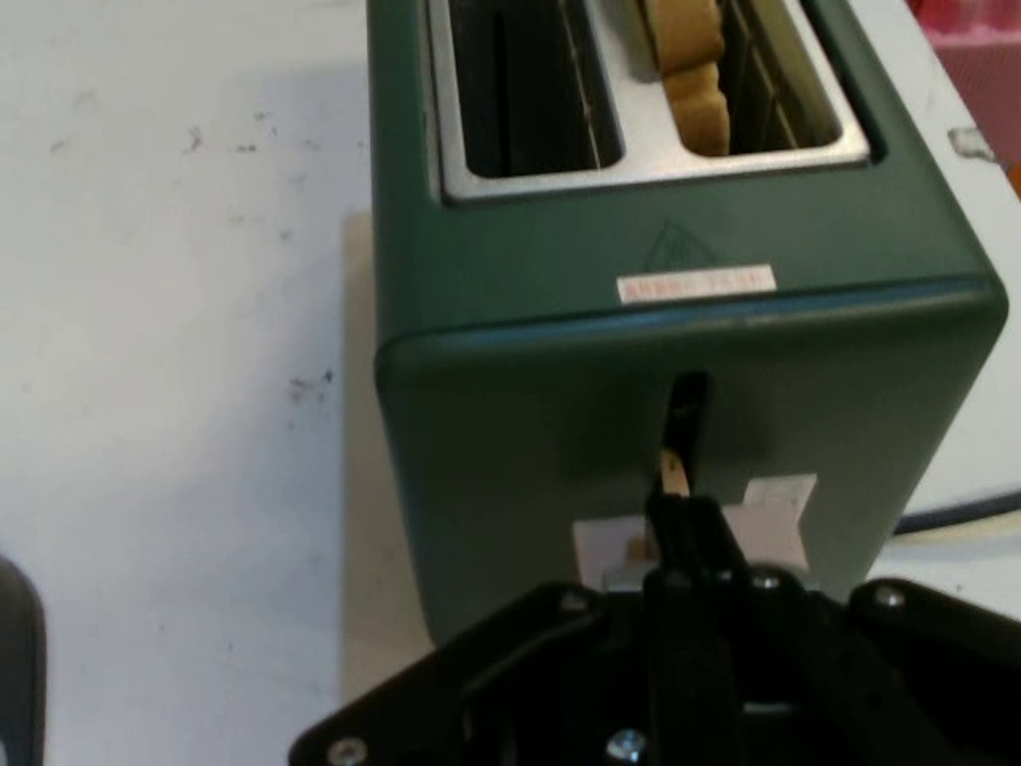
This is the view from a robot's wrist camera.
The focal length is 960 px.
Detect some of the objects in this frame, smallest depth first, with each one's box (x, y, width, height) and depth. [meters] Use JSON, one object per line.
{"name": "green toaster", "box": [369, 0, 638, 642], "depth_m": 0.190}
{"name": "black cable", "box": [893, 492, 128, 44], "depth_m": 0.333}

